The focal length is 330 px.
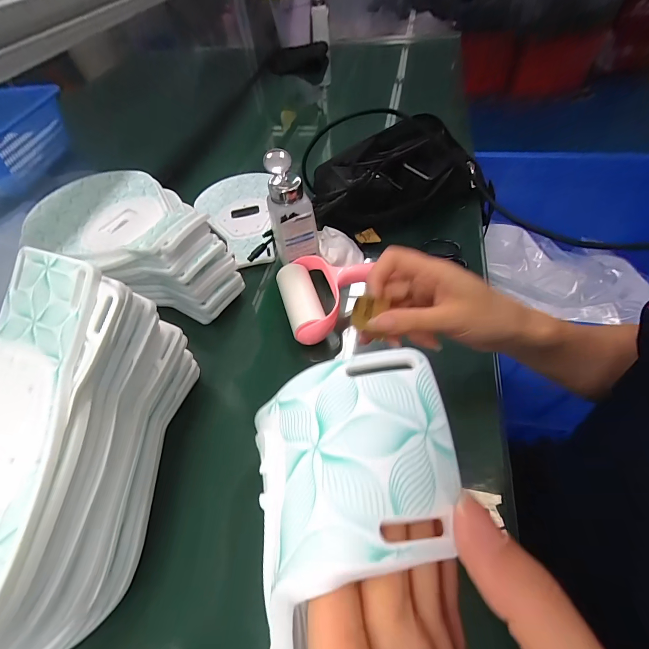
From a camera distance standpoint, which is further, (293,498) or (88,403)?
(88,403)

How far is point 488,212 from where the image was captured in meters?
0.594

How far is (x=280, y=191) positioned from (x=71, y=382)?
10.96 inches

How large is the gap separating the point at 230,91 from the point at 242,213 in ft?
2.913

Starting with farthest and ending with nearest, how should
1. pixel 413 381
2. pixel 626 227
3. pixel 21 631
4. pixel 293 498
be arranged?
1. pixel 626 227
2. pixel 21 631
3. pixel 413 381
4. pixel 293 498

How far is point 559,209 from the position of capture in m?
0.783

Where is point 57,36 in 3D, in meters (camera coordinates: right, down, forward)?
(-0.208, -0.225, 0.257)

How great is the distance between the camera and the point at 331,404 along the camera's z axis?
0.391 feet

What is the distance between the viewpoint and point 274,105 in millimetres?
1165

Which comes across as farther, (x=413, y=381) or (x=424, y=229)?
(x=424, y=229)

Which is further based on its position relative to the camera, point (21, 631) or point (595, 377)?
point (595, 377)

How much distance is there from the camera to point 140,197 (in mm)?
440

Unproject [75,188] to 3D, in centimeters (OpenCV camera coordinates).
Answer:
(-34.1, -18.7, 45.1)

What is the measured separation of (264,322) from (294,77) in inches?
36.19

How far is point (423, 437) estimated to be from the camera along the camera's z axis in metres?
0.110

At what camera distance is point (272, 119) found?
1.261 meters

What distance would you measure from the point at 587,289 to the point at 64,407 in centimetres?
79.3

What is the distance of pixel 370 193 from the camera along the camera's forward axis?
0.472 metres

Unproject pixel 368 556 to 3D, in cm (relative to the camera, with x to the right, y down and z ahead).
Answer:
(1.1, 5.9, 8.4)

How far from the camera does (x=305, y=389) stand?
130 millimetres

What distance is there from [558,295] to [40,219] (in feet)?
2.790

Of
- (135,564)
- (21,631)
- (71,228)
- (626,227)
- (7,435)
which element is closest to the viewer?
(21,631)
